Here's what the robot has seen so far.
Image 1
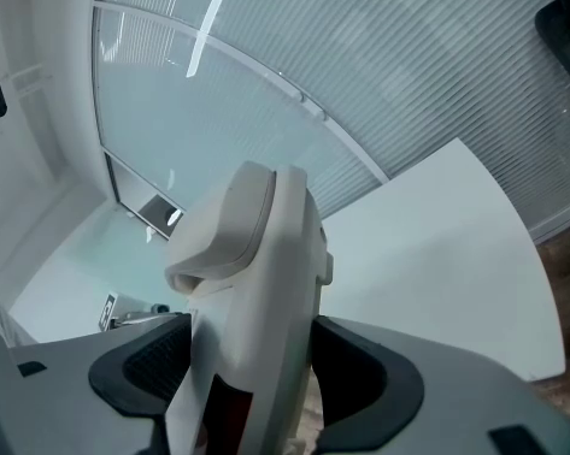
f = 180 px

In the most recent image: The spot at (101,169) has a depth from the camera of 109.4 cm.
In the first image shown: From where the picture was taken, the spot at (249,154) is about 72.5 cm away.
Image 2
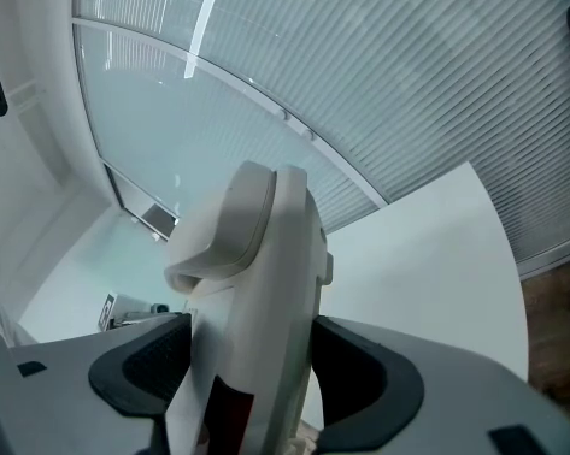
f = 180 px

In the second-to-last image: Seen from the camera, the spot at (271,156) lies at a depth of 70.5 cm.
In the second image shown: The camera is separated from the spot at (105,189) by 130.2 cm.
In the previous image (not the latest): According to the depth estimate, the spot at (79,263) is 107.5 cm from the camera.
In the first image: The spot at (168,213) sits 190.7 cm from the camera.
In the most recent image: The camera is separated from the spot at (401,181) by 51.5 cm.
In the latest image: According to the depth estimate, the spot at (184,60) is 39.4 cm from the camera.
